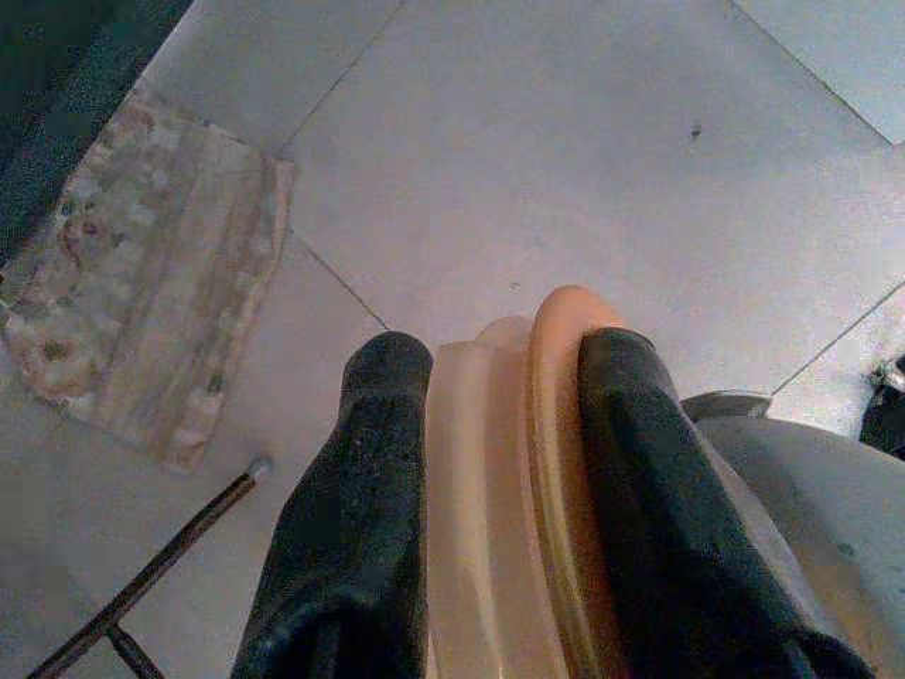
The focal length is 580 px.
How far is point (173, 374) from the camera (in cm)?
67.6
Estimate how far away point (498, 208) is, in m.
0.627
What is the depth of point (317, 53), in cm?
63.7
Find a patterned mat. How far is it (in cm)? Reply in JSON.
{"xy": [143, 299], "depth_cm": 66.7}
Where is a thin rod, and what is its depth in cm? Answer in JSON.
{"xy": [157, 567], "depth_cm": 61.3}
